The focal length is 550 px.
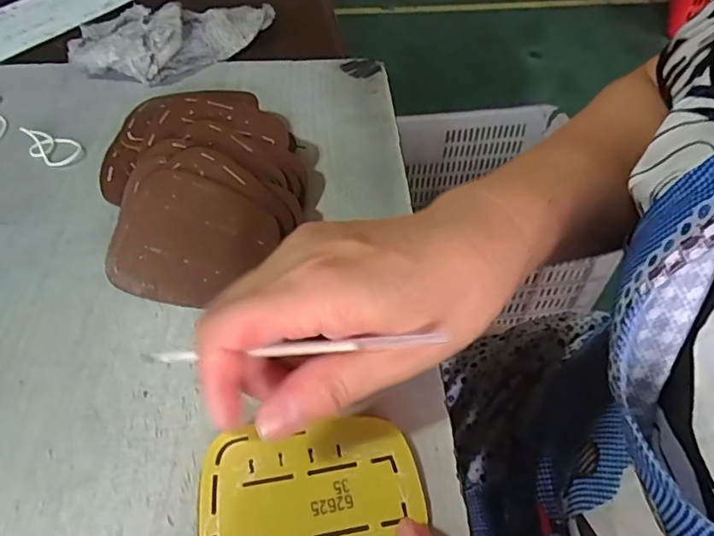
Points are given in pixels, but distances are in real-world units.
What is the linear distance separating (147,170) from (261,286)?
14.1 cm

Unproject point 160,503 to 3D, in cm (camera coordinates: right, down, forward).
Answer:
(-7.7, 9.2, 21.4)

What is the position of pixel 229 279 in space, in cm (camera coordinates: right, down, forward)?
(-6.6, 0.6, 28.2)

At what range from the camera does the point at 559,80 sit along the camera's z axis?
1.980m

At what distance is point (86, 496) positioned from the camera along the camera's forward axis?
0.213 meters

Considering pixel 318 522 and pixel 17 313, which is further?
pixel 17 313

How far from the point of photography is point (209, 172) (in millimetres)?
304

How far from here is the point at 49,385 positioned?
0.245 m

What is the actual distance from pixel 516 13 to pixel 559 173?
212.4 centimetres

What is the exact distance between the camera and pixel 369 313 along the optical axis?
19.9 cm

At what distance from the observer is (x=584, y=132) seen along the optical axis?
320 mm

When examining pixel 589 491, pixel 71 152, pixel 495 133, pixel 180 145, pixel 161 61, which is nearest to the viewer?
pixel 589 491

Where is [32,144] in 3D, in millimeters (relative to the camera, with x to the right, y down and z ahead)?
(-212, -81, 356)

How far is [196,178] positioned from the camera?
11.80 inches

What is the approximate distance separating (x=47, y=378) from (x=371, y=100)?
0.916 feet

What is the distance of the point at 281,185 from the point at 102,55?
0.195m

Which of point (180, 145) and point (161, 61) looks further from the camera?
point (161, 61)

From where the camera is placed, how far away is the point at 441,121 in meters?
1.220

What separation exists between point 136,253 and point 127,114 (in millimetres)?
134

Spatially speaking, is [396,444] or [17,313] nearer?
[396,444]

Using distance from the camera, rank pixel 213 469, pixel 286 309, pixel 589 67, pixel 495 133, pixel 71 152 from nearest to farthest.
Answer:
pixel 286 309 < pixel 213 469 < pixel 71 152 < pixel 495 133 < pixel 589 67

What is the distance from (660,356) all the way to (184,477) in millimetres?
188

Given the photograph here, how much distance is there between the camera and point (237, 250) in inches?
11.27
